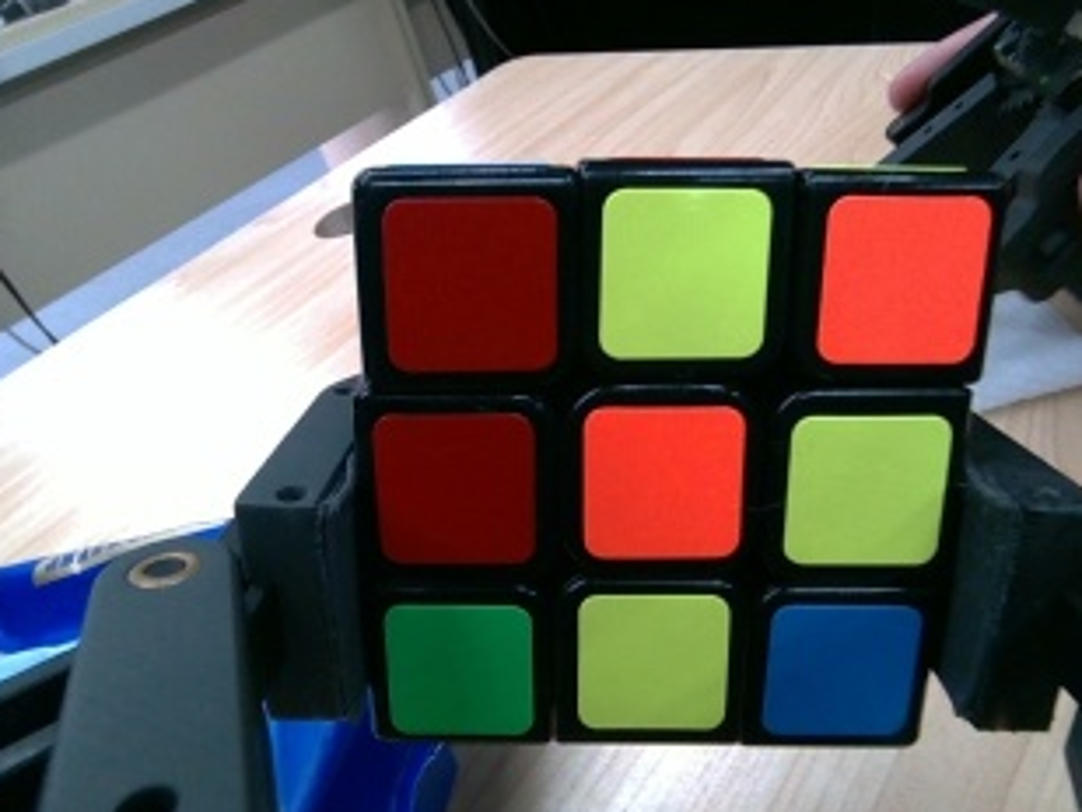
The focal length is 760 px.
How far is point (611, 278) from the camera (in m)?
0.072
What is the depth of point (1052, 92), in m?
0.193
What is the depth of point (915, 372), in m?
0.074
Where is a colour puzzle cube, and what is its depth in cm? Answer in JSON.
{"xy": [677, 334], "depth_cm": 7.3}
